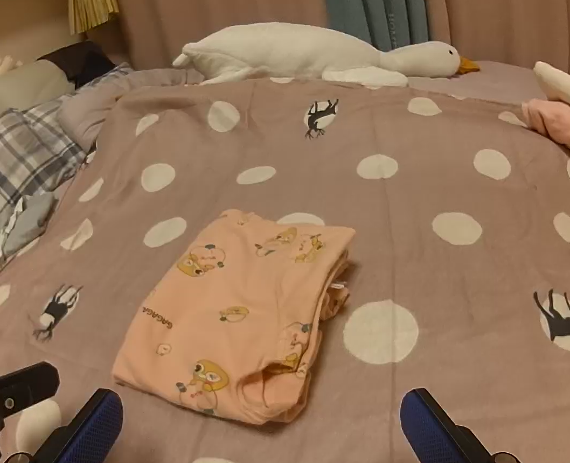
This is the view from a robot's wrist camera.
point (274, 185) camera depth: 535 mm
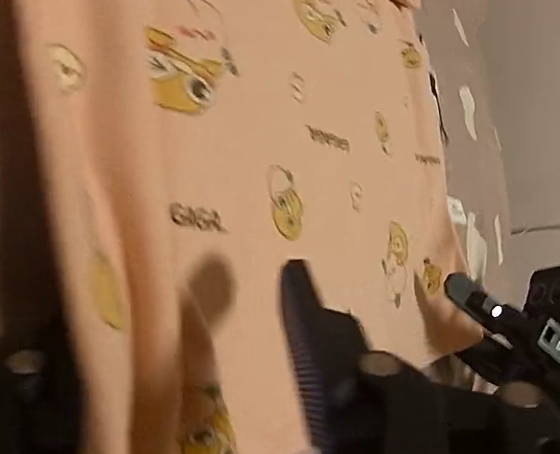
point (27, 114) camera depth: 103 mm
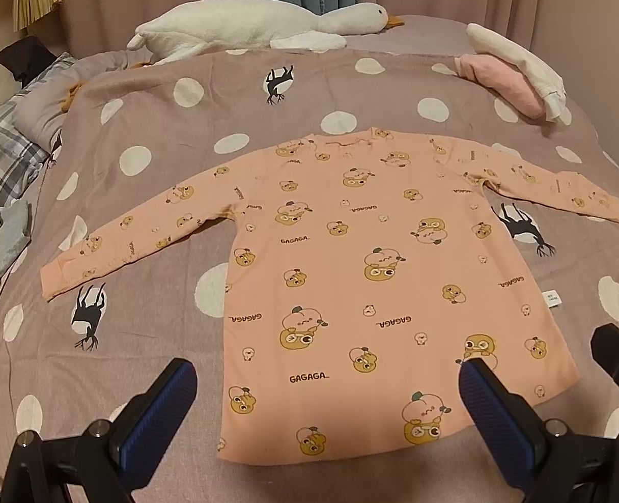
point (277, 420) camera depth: 246 mm
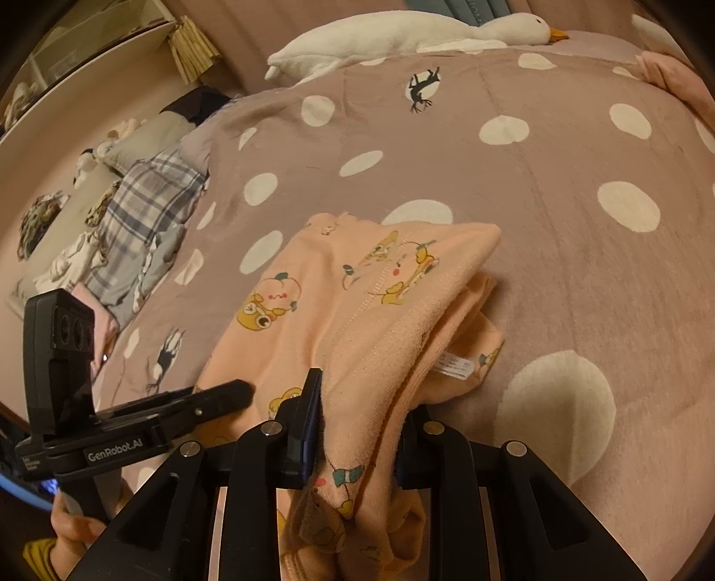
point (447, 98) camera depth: 310 mm
